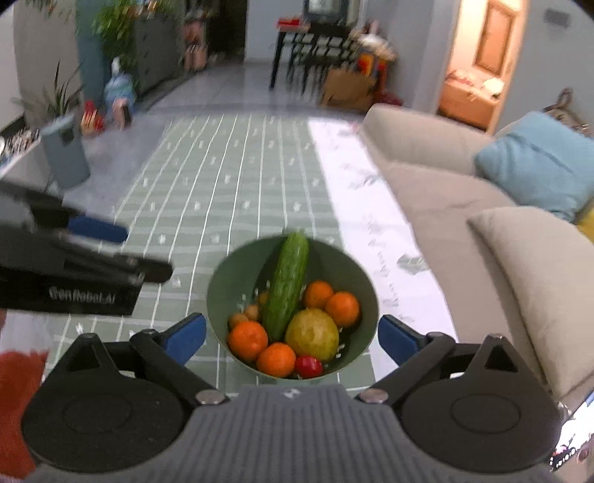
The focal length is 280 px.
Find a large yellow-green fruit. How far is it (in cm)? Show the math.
Position in the image: (313, 334)
Edges: (287, 327), (338, 340)
Span in pixels = sqrt((338 - 287)^2 + (340 - 327)^2) = 53 px
Real span: about 6.0 cm
Depth = focal length * real span / span in pixels = 280 * 6.0 / 53 = 31.7 cm
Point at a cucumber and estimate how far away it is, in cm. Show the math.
Position in the image: (287, 284)
Edges: (269, 338), (303, 232)
Span in pixels = sqrt((303 - 269)^2 + (338 - 232)^2) = 111 px
Real span: about 14.0 cm
Depth = focal length * real span / span in pixels = 280 * 14.0 / 111 = 35.3 cm
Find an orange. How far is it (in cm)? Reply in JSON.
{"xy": [277, 359], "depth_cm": 27.5}
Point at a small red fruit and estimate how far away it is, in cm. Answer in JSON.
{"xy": [309, 366], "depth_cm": 27.2}
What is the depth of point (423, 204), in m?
0.599
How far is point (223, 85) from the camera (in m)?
2.756
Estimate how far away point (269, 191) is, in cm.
57.1
